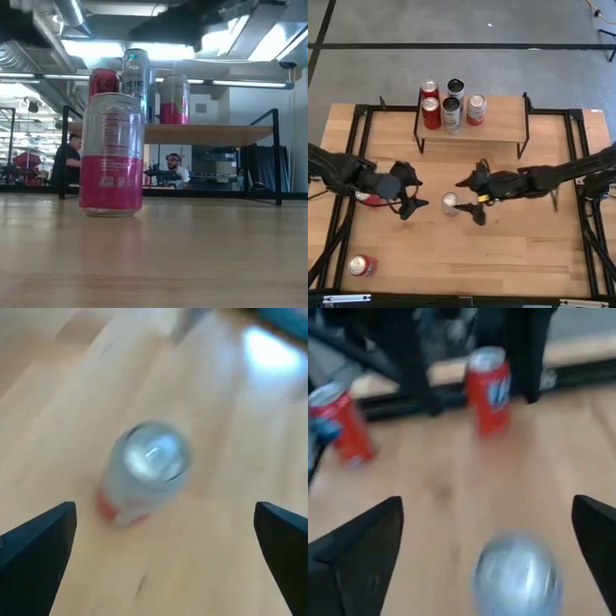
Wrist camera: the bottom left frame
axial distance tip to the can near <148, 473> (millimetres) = 106
